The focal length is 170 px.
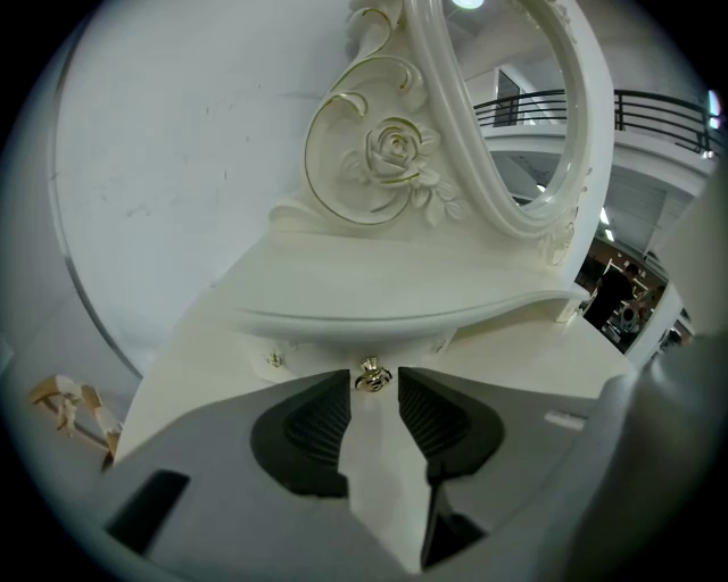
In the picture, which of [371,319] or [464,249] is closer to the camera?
[371,319]

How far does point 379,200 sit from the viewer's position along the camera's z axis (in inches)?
6.90

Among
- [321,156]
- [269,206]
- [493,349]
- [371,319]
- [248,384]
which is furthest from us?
[493,349]

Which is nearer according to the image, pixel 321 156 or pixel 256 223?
pixel 321 156

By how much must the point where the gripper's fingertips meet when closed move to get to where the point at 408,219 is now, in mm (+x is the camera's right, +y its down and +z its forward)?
(43, -140, 91)

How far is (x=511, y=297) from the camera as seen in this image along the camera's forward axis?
0.135m

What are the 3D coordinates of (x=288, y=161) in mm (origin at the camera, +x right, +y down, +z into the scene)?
(-81, -132, 144)

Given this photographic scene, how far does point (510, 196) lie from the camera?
7.62 inches

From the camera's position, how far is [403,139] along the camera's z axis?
0.135 meters

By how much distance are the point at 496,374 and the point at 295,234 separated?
0.288 m

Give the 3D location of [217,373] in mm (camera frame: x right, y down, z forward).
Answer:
(-134, 76, 117)

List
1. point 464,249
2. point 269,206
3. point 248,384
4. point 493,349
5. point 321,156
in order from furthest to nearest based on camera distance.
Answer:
point 464,249
point 493,349
point 269,206
point 321,156
point 248,384

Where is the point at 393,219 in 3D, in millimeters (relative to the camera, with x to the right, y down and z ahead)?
(30, -83, 194)

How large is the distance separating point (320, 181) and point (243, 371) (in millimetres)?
194

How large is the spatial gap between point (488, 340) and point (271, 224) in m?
0.327

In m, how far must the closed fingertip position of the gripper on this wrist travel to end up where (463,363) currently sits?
0.130

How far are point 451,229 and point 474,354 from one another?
6.75 inches

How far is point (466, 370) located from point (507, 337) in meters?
0.134

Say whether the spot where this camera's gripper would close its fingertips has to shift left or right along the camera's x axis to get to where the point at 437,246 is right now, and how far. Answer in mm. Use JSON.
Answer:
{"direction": "right", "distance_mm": 89}

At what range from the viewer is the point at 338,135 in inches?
5.11

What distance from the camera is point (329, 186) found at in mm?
156

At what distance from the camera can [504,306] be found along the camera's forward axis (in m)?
0.124

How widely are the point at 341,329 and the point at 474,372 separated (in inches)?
6.97

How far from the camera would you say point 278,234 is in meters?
0.172

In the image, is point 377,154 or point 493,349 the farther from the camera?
point 493,349

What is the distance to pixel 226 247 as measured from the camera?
179 mm

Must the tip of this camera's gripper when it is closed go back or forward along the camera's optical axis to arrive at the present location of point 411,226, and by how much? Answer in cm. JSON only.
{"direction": "forward", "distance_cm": 9.6}
